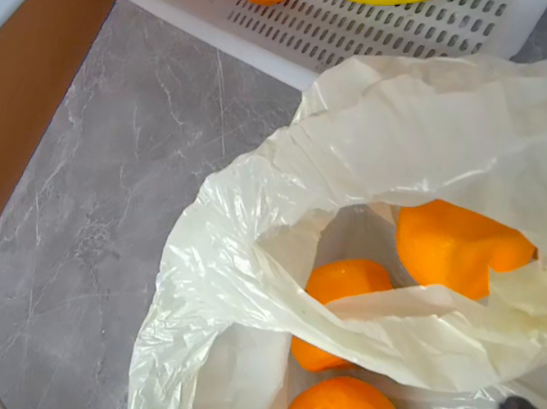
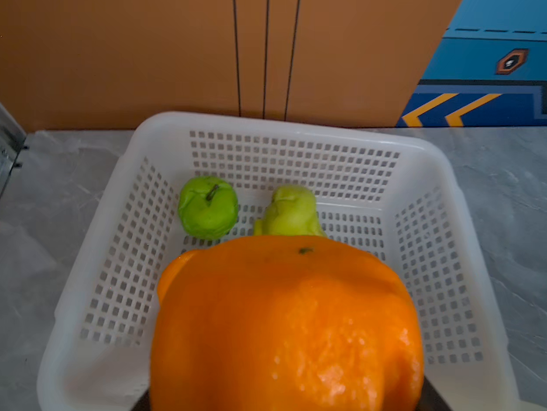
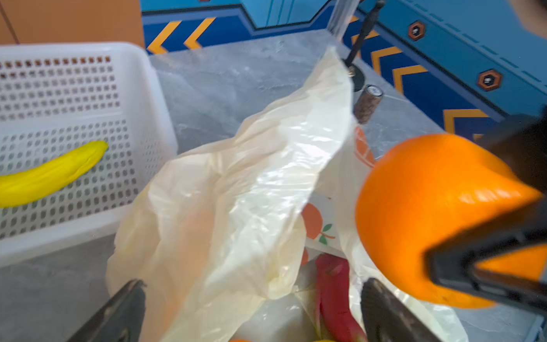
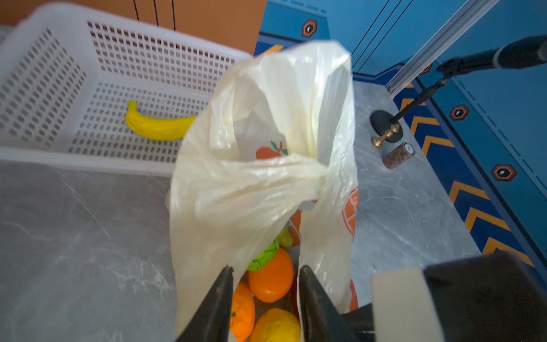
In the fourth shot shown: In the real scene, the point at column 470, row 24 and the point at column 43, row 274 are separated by 1084 millimetres, point to point.
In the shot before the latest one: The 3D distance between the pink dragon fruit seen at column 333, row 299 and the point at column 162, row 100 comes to 301 millimetres.
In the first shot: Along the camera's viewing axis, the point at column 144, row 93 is 581 millimetres out.
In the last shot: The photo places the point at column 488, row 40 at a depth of 546 millimetres.
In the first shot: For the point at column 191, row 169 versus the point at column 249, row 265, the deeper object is the point at column 191, row 169.
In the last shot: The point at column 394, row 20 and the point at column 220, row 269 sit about 749 millimetres from each other.
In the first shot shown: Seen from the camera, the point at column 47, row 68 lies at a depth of 662 millimetres.
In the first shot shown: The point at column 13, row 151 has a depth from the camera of 668 millimetres.
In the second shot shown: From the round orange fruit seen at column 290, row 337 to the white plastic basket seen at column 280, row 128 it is 287 millimetres.
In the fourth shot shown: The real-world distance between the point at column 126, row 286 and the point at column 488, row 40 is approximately 1002 millimetres.
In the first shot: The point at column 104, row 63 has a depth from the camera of 634 millimetres.
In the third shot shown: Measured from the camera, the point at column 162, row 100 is 327 millimetres away.
